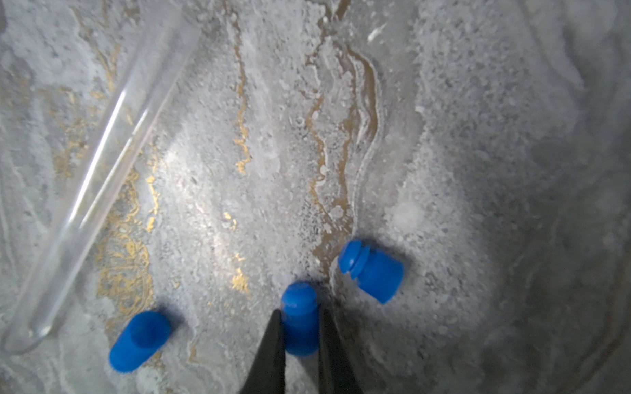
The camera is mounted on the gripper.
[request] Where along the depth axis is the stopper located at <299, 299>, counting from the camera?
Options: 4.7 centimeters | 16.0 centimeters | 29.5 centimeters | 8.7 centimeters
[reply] 8.7 centimeters
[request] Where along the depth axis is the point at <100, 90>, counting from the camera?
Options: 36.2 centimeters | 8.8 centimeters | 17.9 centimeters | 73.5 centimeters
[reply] 8.8 centimeters
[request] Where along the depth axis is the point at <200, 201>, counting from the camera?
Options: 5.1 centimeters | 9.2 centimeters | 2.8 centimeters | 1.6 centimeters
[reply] 9.2 centimeters
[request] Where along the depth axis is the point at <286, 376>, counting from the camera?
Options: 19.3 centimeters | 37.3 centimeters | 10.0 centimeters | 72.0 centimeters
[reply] 10.0 centimeters
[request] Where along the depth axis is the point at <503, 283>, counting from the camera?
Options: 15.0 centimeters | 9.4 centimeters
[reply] 9.4 centimeters
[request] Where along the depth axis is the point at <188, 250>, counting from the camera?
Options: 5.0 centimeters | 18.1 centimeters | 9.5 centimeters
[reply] 9.5 centimeters
